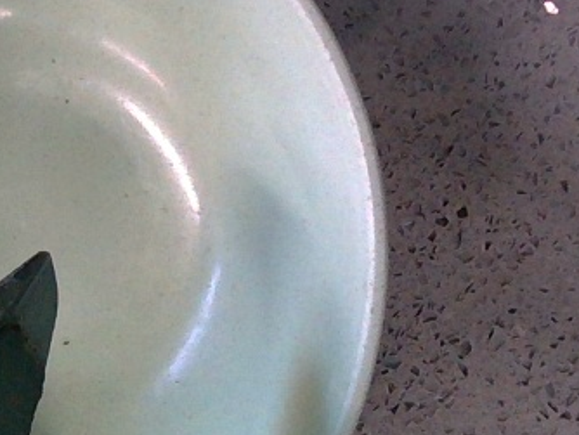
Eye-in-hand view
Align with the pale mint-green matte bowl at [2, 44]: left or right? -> Left.
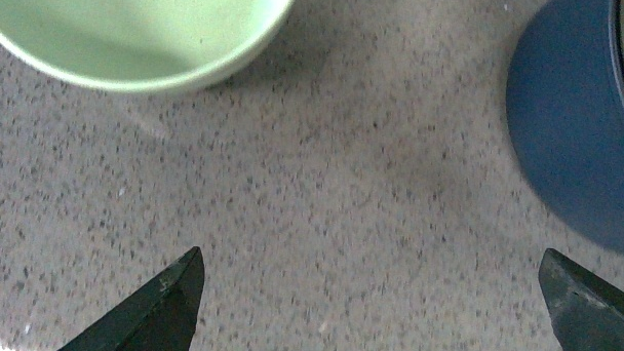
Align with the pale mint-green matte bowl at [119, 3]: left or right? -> Left.
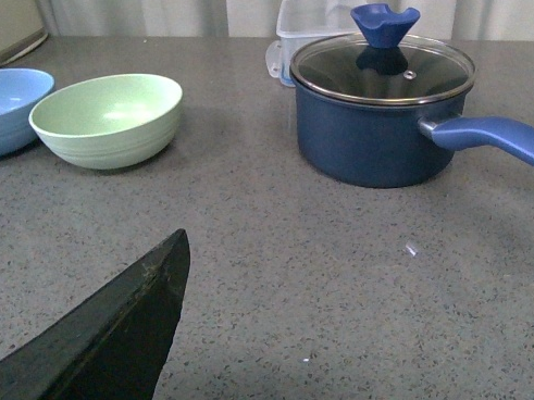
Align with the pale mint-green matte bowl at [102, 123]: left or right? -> Left.
